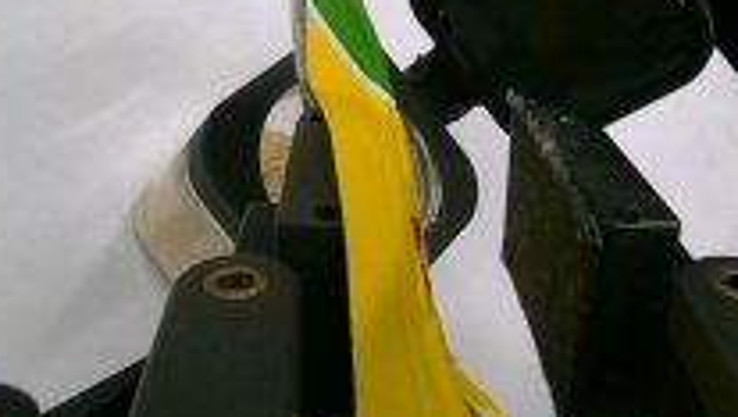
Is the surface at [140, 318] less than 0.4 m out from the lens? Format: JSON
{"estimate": true}
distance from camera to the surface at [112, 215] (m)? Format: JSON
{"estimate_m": 0.268}
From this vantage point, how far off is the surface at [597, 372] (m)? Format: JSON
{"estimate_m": 0.087}
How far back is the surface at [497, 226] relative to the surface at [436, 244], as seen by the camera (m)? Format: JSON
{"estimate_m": 0.120}
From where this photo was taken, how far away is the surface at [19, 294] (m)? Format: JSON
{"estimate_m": 0.247}
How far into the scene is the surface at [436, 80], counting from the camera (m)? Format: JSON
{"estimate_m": 0.245}
